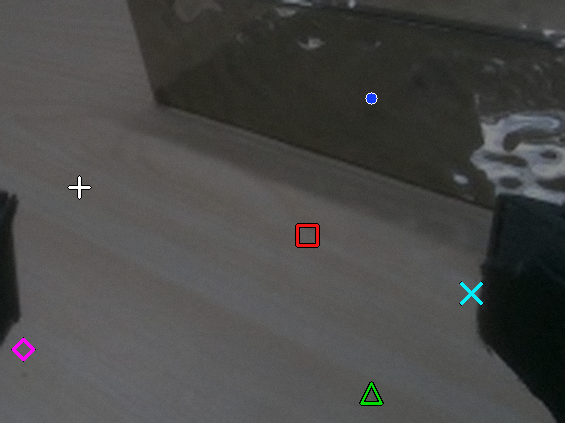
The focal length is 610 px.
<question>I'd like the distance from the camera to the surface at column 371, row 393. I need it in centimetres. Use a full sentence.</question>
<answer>In camera coordinates, the surface at column 371, row 393 has a depth of 20.1 cm.</answer>
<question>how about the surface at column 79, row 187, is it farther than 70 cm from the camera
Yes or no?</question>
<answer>No</answer>
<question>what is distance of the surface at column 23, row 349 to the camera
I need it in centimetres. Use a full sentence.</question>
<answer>The picture puts the surface at column 23, row 349 at a depth of 22.1 cm.</answer>
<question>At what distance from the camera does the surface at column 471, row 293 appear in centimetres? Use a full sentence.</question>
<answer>The range from the camera to the surface at column 471, row 293 is 22.7 cm.</answer>
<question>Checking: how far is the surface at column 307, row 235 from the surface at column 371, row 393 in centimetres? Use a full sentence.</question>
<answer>The real-world distance between the surface at column 307, row 235 and the surface at column 371, row 393 is approximately 7.3 cm.</answer>
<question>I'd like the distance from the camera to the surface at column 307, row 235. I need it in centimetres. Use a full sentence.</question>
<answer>In camera coordinates, the surface at column 307, row 235 has a depth of 25.4 cm.</answer>
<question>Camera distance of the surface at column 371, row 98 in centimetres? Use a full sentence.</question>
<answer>The camera sees the surface at column 371, row 98 at a depth of 24.5 cm.</answer>
